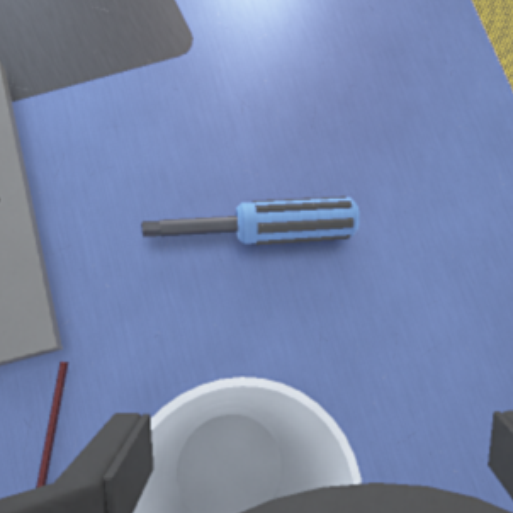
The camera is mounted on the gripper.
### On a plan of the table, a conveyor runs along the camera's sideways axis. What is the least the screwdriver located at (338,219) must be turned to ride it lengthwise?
6 degrees.

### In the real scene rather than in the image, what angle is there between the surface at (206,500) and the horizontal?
0 degrees.

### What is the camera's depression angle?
72 degrees.

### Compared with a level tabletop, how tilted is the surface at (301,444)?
82 degrees.

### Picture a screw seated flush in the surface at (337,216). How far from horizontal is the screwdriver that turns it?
80 degrees.

